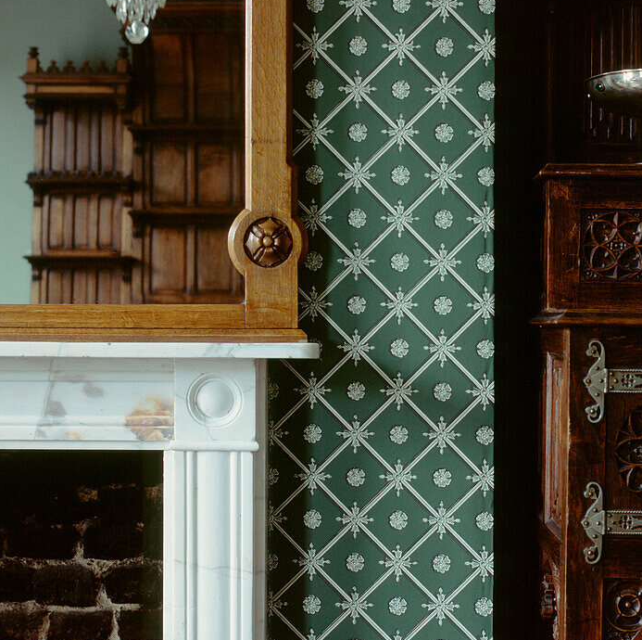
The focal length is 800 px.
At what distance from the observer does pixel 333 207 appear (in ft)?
5.33

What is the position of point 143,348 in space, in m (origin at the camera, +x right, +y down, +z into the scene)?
(-0.32, 0.05, 1.47)

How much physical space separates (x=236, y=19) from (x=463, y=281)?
2.23 feet

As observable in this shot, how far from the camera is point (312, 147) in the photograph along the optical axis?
1.63 meters

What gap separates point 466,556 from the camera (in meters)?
1.60

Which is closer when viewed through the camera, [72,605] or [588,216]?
[588,216]

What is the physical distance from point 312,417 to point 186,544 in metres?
0.35

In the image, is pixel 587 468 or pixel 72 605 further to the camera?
pixel 72 605

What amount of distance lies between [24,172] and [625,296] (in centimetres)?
116

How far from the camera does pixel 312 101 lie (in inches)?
64.2

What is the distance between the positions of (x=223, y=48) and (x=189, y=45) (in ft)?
0.22

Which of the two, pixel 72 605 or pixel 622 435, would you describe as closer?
pixel 622 435

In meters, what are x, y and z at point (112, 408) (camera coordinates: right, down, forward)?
(-0.40, 0.17, 1.54)

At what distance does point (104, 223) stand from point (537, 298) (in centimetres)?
90

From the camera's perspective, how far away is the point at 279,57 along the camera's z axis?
158 cm

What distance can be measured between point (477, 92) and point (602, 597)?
987 millimetres

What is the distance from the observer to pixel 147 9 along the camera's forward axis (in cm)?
161

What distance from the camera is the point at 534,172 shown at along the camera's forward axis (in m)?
1.82

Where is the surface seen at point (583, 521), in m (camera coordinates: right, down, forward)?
(0.46, 0.35, 1.38)

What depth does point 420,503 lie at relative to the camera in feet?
5.28

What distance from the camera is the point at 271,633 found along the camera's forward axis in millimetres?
1611
